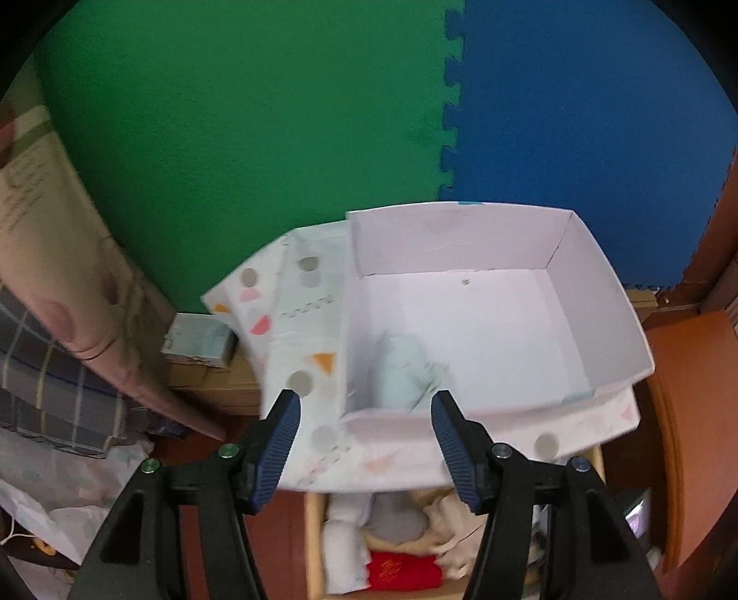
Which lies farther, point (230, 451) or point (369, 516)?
point (369, 516)

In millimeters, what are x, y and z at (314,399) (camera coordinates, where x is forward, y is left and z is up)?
(305, 56, -92)

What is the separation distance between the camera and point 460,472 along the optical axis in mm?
73

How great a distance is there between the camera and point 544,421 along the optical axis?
0.254m

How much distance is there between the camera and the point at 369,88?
11.54 inches

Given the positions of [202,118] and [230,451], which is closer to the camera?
[230,451]

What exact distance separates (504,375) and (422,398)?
0.361 ft

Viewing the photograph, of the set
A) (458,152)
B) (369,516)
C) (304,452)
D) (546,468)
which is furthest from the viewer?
(458,152)

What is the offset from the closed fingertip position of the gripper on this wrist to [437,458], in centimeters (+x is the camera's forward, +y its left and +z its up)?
(12.6, -7.5, -10.8)

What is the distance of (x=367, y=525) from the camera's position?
1.025 feet

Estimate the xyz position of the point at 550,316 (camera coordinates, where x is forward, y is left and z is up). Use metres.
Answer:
(0.324, -0.251, 0.002)

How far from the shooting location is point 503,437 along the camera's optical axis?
0.255 m

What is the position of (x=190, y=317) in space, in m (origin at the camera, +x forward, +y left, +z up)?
(0.635, 0.451, 0.000)

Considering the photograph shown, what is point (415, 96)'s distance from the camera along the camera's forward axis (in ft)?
0.985

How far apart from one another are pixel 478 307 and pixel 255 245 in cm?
41.9

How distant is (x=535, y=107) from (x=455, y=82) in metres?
0.132

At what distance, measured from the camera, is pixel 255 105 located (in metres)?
0.301

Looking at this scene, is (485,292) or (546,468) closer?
(546,468)

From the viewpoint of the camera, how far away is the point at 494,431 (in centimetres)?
25.9

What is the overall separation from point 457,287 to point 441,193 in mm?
186

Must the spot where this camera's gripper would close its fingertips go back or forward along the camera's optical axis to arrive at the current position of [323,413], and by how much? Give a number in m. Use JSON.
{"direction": "forward", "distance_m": 0.165}

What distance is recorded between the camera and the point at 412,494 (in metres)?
0.352

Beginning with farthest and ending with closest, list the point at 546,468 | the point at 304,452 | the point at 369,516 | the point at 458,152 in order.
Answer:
the point at 458,152
the point at 369,516
the point at 304,452
the point at 546,468

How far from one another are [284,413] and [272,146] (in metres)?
0.413

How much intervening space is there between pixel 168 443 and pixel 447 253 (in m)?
0.995

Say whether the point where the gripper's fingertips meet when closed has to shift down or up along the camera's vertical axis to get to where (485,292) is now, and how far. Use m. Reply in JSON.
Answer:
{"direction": "up", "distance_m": 0.068}

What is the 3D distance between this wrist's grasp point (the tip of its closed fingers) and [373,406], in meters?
0.139
